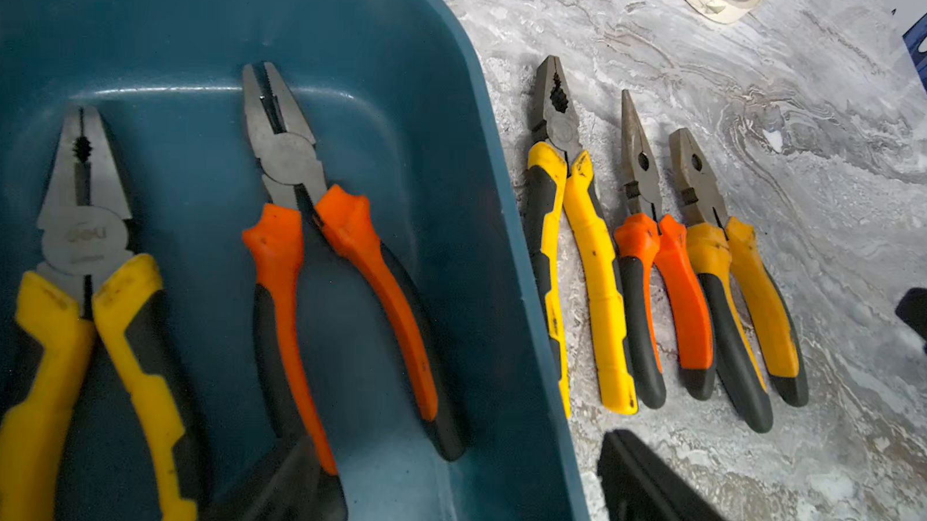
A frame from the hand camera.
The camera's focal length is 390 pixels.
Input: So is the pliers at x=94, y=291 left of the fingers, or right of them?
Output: Measured against the claw, the pliers at x=94, y=291 lie left.
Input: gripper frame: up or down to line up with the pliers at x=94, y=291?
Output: To aim directly at the pliers at x=94, y=291, the end effector must shift, in its own frame, up.
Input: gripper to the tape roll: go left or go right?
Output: Relative to my fingers, the tape roll is on my right.
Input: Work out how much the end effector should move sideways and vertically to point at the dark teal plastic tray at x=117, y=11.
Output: Lining the jaws up with the dark teal plastic tray requires a translation of 110 millimeters left and 92 millimeters up.
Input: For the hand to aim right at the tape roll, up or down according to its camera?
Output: From the wrist cam's viewpoint, getting the tool on the tape roll means going up.
